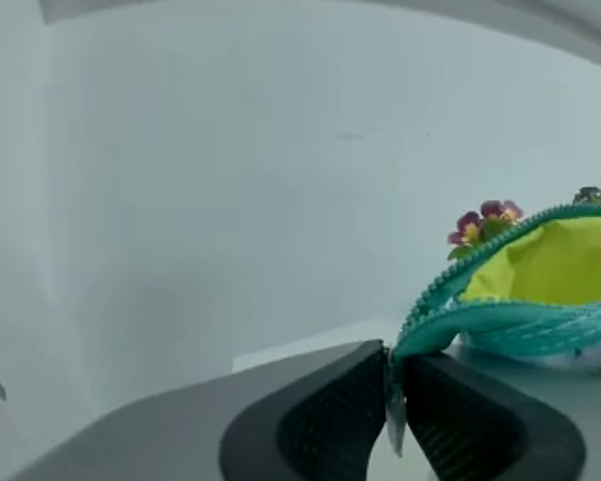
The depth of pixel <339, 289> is 528mm.
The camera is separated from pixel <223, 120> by 464mm.
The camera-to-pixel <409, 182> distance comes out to 511mm.
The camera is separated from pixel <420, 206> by 520mm.
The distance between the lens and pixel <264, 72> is 456mm.
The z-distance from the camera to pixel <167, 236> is 486mm.
